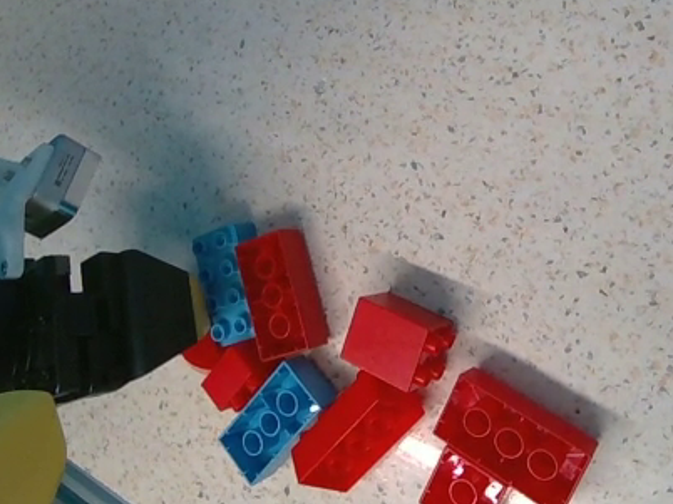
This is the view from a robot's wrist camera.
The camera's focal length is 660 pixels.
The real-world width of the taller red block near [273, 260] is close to 3.7 cm.
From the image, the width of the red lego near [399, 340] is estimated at 4.9 cm.
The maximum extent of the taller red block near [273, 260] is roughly 6.4 cm.
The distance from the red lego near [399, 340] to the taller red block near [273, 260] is 8.5 cm.
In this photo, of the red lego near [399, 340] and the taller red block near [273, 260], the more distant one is the taller red block.
